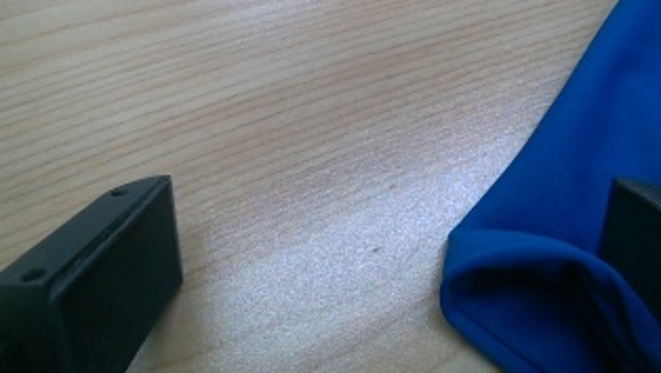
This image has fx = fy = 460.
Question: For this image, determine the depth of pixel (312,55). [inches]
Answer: around 5.0in

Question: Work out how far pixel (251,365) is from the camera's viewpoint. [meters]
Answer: around 0.093m

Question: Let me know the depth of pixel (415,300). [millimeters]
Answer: around 97mm

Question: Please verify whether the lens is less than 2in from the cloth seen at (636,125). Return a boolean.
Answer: false

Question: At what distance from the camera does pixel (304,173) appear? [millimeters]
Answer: around 111mm

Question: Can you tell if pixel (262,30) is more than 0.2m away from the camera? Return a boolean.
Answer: false

